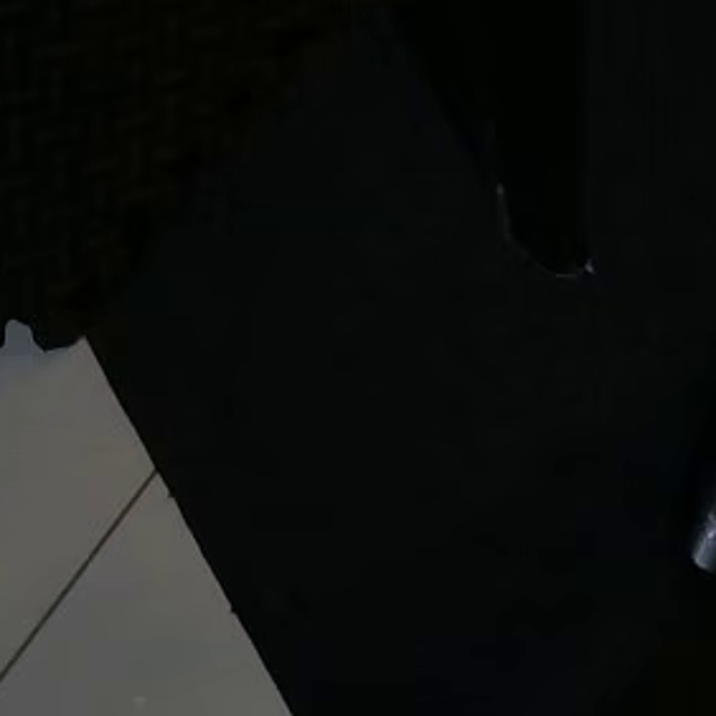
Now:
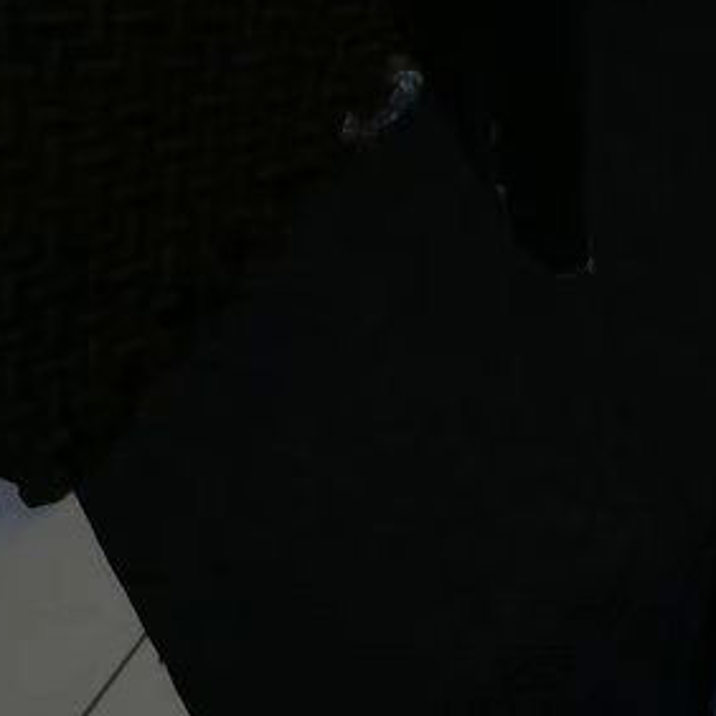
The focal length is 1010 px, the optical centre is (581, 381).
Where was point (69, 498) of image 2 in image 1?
[81, 343]
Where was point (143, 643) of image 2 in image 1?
[154, 478]
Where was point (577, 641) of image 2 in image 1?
[562, 484]
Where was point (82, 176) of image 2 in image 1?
[83, 21]
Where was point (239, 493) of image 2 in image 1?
[243, 340]
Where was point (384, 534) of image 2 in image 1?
[381, 381]
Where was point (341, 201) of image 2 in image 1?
[341, 58]
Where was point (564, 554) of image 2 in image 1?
[552, 404]
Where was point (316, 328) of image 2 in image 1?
[316, 183]
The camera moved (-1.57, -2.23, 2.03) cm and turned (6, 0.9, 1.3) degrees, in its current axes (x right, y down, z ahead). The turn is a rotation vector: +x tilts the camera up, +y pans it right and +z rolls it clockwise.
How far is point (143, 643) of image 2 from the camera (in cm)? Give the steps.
Match in image 1: (154, 478)
Lens distortion: small
Corrected for the turn = (154, 478) rotated by (-6, -0.9, -1.3) degrees = (132, 597)
Shift in y = 597 - 643 = -46 px
Pixels from centre = 597 - 381 = 216 px
Depth = (focal length × move down - pixels from centre × move ahead) / shift = (1010 × (-2.23) - 216 × 2.03) / (-46) = (-2252.3 - 438.48) / (-46) = -2690.78 / (-46) = 58.5 cm
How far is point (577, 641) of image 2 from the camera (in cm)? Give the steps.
Match in image 1: (562, 484)
Lens distortion: small
Corrected for the turn = (562, 484) rotated by (-6, -0.9, -1.3) degrees = (549, 593)
Shift in y = 593 - 641 = -48 px
Pixels from centre = 593 - 381 = 212 px
Depth = (focal length × move down - pixels from centre × move ahead) / shift = (1010 × (-2.23) - 212 × 2.03) / (-48) = (-2252.3 - 430.36) / (-48) = -2682.66 / (-48) = 55.9 cm
